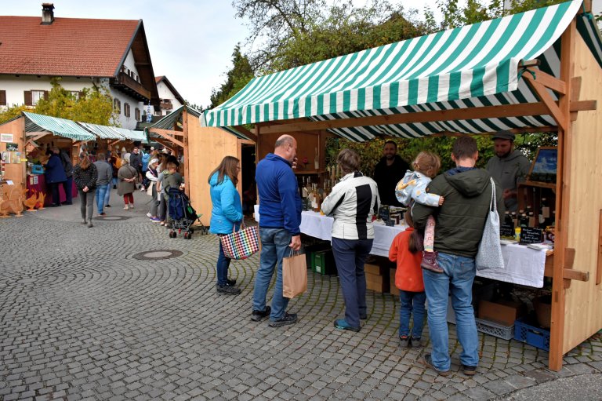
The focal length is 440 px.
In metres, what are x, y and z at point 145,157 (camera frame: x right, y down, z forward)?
(-7.69, -2.13, 21.83)

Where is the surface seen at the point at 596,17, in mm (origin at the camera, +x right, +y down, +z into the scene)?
(4599, -2838, 6863)

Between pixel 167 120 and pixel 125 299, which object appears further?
pixel 167 120

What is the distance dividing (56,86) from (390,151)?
96.4ft

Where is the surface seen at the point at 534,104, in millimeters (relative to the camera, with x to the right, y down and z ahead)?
(2337, -958, 4426)

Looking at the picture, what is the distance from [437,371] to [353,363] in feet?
2.26

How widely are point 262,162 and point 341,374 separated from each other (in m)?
2.17

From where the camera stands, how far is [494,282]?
4844 mm

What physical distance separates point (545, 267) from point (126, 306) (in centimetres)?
455

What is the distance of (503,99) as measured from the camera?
18.4 ft

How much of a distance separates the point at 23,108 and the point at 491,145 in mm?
27798

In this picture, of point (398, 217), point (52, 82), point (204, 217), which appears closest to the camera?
point (398, 217)

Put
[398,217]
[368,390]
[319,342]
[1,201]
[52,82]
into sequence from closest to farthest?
[368,390], [319,342], [398,217], [1,201], [52,82]

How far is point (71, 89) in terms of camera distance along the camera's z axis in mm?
31875

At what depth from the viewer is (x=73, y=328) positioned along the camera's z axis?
183 inches

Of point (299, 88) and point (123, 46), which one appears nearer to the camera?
point (299, 88)

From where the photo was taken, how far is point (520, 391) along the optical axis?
3295 mm

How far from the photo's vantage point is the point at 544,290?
5.52 metres

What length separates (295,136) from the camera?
8.36m

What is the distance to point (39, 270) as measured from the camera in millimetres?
7043

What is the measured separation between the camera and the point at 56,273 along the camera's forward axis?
271 inches

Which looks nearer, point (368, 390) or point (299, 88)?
point (368, 390)

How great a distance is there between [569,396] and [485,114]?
9.18ft
